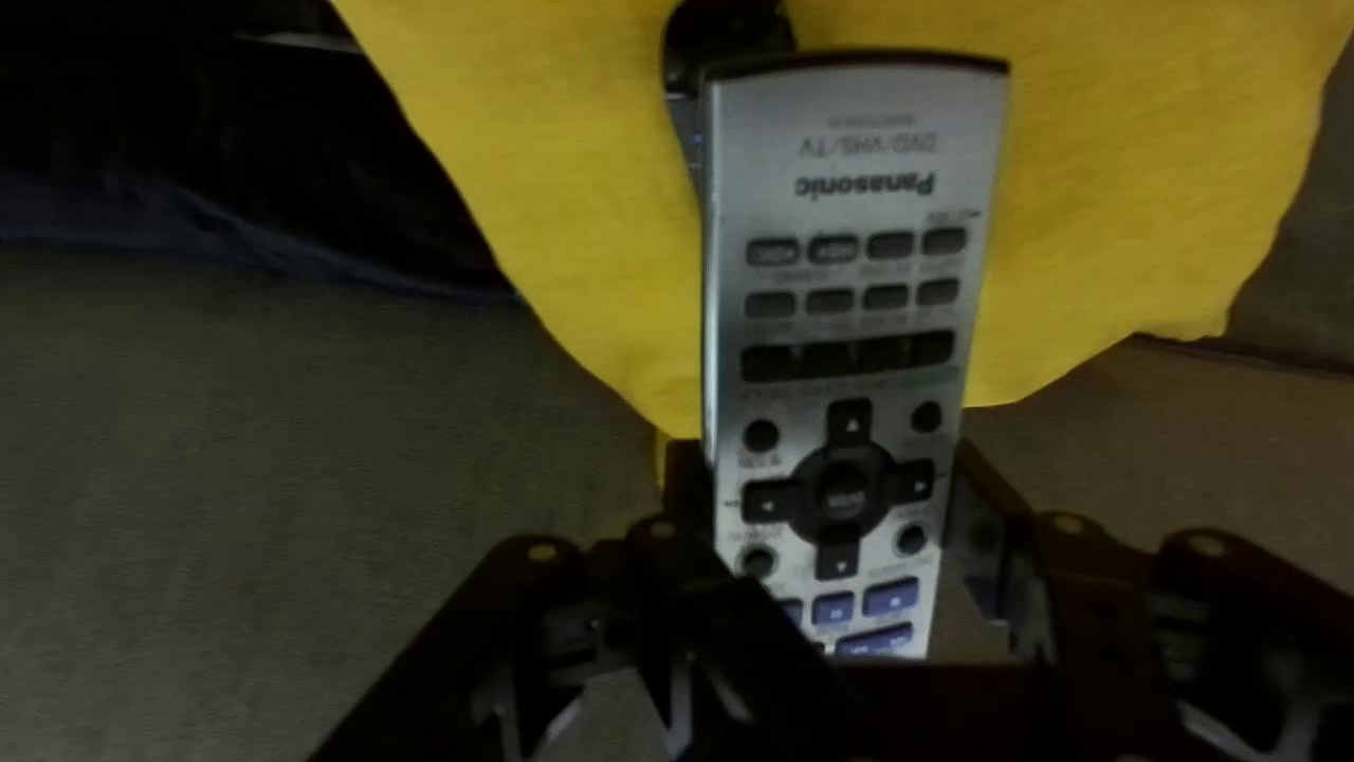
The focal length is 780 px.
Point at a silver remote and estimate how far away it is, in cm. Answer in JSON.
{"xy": [853, 135], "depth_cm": 12.5}
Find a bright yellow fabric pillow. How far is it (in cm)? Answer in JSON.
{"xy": [1168, 86], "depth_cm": 28.7}
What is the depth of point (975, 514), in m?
0.144
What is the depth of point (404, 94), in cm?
32.7
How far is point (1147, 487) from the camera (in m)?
0.552
